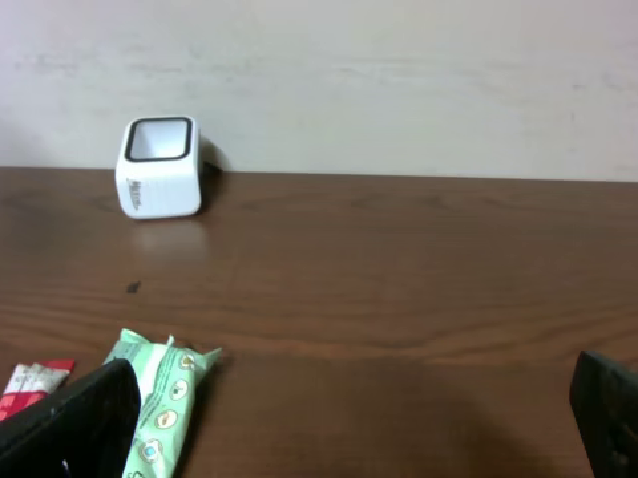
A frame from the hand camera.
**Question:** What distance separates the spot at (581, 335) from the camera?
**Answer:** around 0.324 m

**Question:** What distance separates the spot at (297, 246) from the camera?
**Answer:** around 0.445 m

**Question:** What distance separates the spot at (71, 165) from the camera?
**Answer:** around 0.626 m

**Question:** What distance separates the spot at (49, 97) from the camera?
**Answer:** around 0.577 m

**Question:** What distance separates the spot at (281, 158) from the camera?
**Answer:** around 0.591 m

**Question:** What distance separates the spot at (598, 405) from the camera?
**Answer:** around 0.083 m

